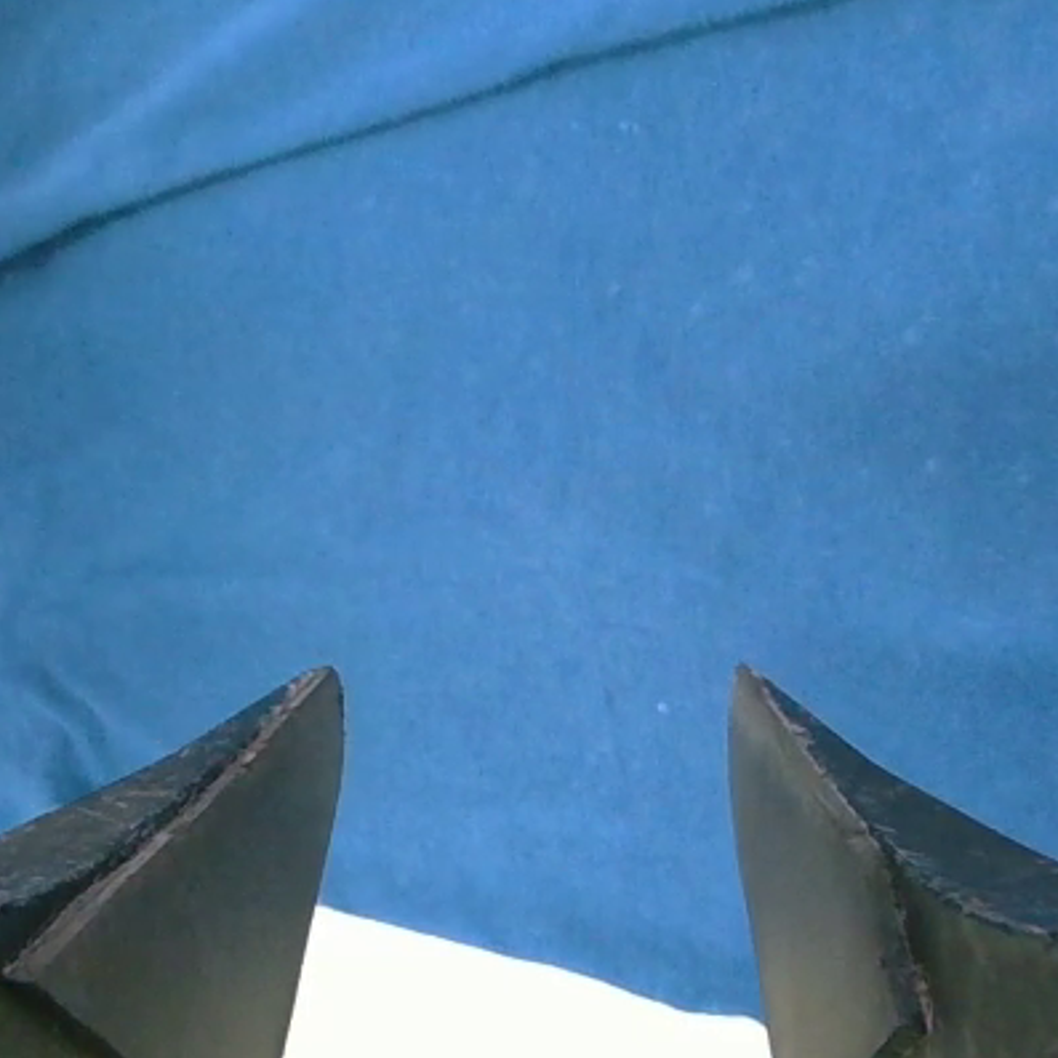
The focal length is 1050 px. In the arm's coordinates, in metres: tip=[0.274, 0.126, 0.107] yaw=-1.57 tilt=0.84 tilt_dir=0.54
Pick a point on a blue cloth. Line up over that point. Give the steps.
Blue cloth: pixel (526, 331)
Spot straight below the gripper: (766, 581)
Error right in the image ≈ -0.061 m
Error up in the image ≈ 0.054 m
Image right, in the arm's axes = (cos(yaw), sin(yaw)) = (cos(-1.57), sin(-1.57)) = (0.001, -1.000)
Image up, in the arm's axes = (-sin(yaw), cos(yaw)) = (1.000, 0.001)
Move = error right * image right + error up * image up = -0.061 * (0.001, -1.000) + 0.054 * (1.000, 0.001) = (0.054, 0.061) m
Target = tip + move = (0.274, 0.126) + (0.054, 0.061) = (0.328, 0.187) m
Distance to move = sqrt(0.054^2 + 0.061^2) = 0.081 m
Lined up before moving (within 0.02 m)? 0.081 >= 0.02, so no
